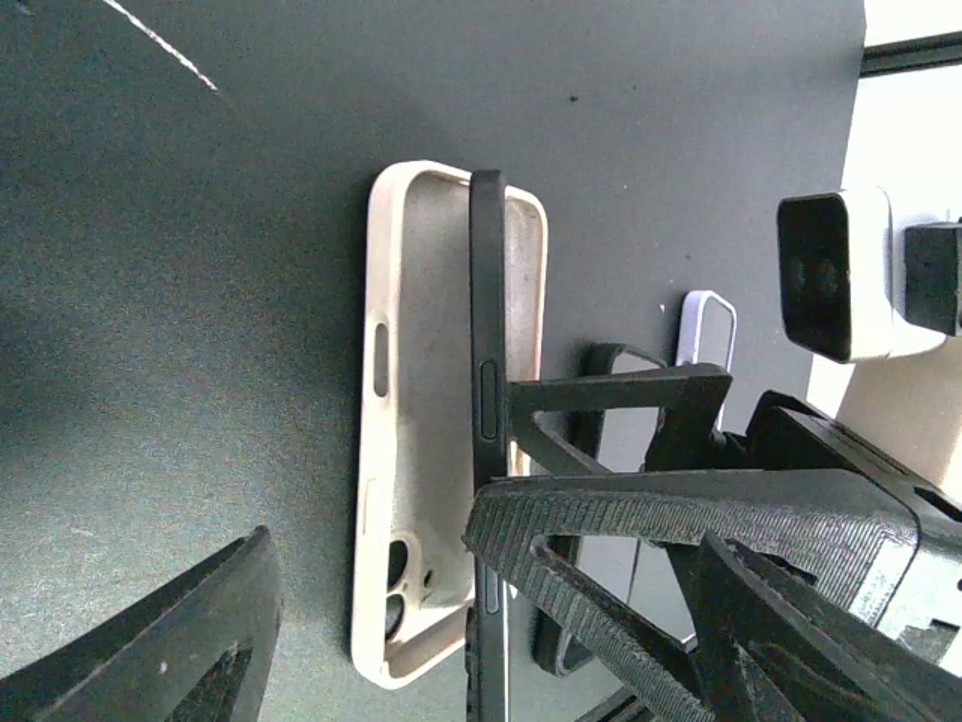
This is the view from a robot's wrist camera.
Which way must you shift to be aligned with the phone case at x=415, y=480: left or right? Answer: Left!
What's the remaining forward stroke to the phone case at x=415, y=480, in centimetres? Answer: About 7.7 centimetres, forward only.
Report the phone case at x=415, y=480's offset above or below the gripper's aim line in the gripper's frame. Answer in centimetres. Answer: The gripper should go 4.0 centimetres down.
